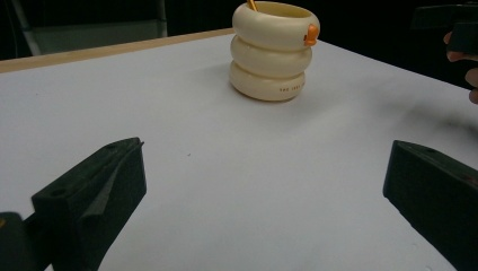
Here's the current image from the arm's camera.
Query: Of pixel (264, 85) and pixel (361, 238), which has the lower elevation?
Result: pixel (361, 238)
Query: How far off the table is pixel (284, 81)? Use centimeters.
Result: 3.3
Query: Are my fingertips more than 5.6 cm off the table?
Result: yes
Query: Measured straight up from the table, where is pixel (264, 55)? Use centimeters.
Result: 6.1
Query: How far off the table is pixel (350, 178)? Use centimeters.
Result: 0.0
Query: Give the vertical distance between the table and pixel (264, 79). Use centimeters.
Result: 3.2
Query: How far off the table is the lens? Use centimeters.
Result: 15.5
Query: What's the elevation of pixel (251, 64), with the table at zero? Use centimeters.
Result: 4.7
